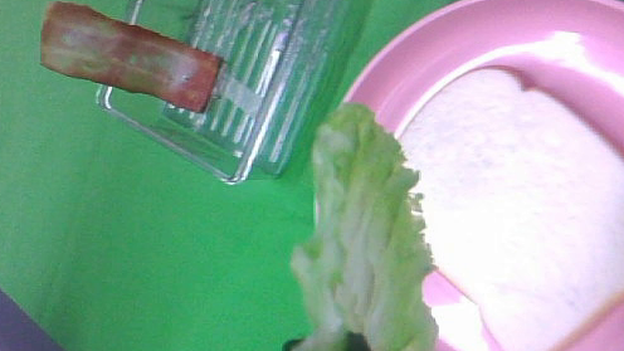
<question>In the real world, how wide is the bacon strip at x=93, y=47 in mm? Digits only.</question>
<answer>42</answer>
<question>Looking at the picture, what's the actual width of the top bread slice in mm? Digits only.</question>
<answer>134</answer>
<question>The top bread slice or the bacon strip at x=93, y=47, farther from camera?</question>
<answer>bacon strip</answer>
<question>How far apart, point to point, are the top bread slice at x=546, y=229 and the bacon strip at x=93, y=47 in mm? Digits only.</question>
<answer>288</answer>
